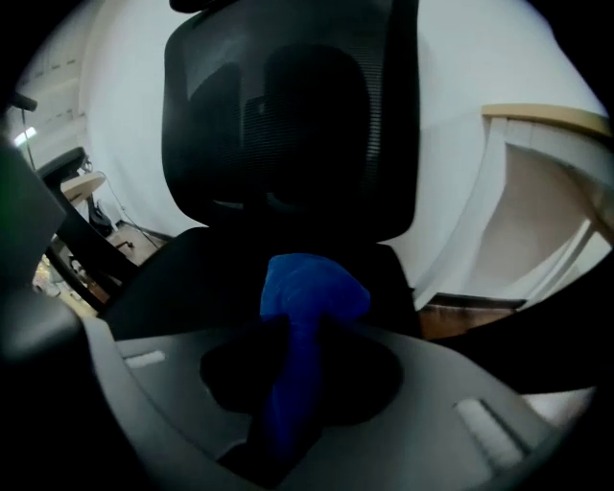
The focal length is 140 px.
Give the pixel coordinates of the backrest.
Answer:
(288, 125)

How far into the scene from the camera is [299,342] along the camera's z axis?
0.308ft

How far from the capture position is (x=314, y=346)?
0.308ft
